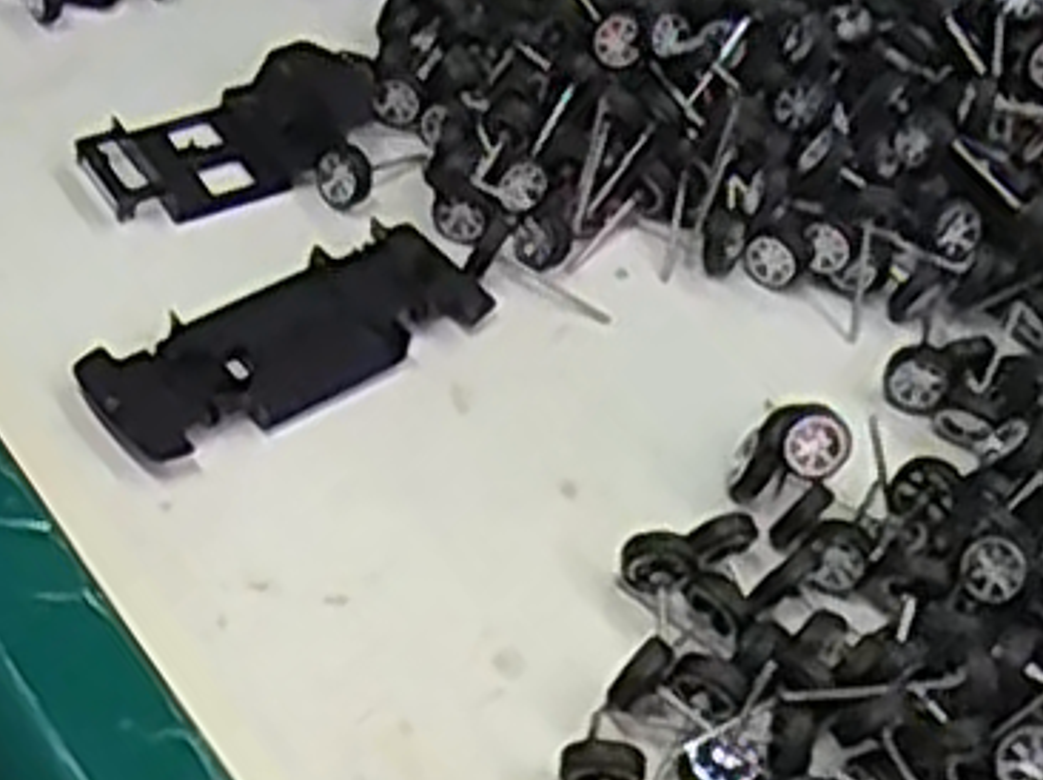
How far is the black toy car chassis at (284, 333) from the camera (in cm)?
49.4
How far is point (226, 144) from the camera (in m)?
0.547
